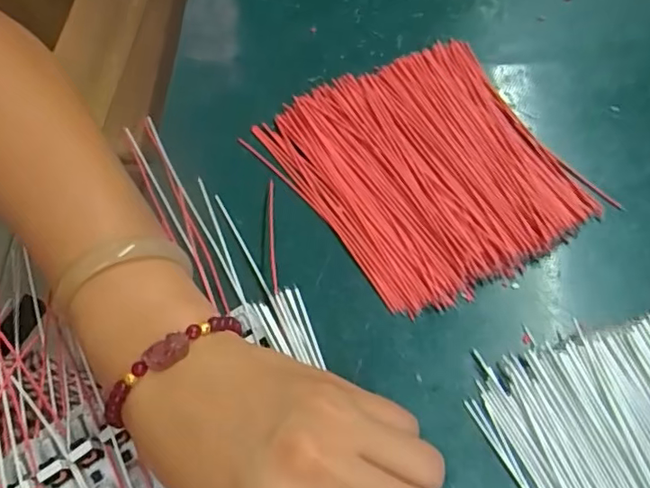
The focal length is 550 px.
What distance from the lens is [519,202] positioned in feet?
0.97

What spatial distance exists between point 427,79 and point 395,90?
0.02 meters

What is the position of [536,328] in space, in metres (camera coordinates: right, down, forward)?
(0.106, 0.042, 0.275)

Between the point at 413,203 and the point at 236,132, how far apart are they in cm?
11.8

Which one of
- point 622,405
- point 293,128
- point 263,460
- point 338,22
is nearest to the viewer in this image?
point 263,460

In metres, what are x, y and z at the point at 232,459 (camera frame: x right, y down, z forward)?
(-0.031, 0.072, 0.184)

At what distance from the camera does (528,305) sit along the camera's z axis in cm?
28.1

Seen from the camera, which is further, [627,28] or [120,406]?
[627,28]

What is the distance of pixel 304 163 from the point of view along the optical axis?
323mm

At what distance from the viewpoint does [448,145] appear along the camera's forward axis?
0.31 meters

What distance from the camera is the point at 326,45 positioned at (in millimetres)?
366

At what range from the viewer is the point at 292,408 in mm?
194

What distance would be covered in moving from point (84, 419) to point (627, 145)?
32.9 cm

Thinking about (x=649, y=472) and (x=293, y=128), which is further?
(x=293, y=128)

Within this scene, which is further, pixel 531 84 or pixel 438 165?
pixel 531 84

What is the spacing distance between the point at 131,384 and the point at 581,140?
0.28 m

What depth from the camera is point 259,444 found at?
18.5cm

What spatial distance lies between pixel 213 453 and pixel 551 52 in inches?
12.42

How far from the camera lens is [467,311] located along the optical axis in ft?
0.92

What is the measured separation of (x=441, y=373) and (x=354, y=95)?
0.561 ft

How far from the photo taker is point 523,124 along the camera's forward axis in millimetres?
328

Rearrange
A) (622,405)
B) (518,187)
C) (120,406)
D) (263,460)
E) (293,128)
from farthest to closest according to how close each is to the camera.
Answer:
1. (293,128)
2. (518,187)
3. (622,405)
4. (120,406)
5. (263,460)

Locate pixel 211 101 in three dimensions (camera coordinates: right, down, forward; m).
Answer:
(-0.073, -0.091, 0.351)
